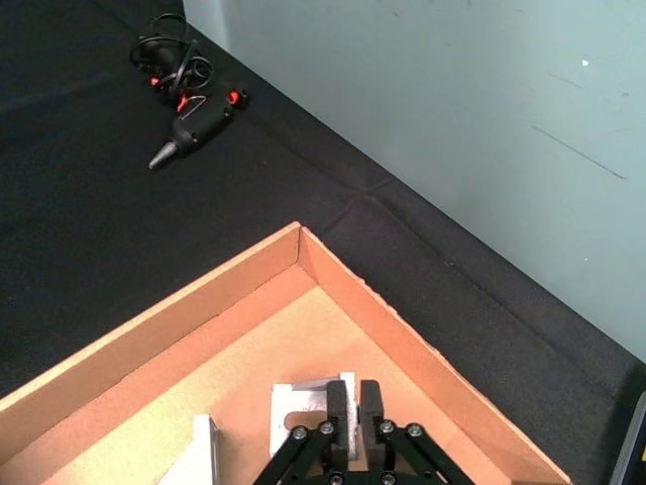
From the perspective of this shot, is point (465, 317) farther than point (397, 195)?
No

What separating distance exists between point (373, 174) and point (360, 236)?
0.069 m

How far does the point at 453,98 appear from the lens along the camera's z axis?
0.570 metres

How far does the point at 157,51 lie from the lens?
1.142ft

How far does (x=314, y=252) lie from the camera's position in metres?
0.254

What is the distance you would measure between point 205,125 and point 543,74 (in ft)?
1.303

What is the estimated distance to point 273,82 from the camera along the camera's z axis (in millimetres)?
881

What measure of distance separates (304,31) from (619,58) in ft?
1.666

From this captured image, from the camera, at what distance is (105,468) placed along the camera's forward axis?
196mm

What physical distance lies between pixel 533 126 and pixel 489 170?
9.5cm

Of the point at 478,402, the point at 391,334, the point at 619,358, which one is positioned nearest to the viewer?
the point at 478,402

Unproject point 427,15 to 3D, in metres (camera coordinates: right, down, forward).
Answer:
(0.143, -0.309, 0.535)

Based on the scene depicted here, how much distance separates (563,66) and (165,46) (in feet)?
1.395

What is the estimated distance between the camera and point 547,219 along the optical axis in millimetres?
560

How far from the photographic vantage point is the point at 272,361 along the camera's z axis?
23.8 centimetres

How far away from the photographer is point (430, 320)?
0.268m

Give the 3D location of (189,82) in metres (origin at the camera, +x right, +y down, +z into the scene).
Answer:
(-0.113, -0.137, 0.336)

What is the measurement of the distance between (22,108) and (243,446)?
34.2 cm

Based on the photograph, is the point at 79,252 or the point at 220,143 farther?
the point at 220,143

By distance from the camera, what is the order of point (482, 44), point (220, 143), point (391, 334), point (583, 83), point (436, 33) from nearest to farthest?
point (391, 334) → point (220, 143) → point (583, 83) → point (482, 44) → point (436, 33)

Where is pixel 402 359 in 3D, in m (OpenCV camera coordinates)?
(0.048, 0.069, 0.238)

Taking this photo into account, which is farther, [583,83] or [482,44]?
[482,44]

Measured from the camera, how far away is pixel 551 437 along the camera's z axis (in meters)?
0.232
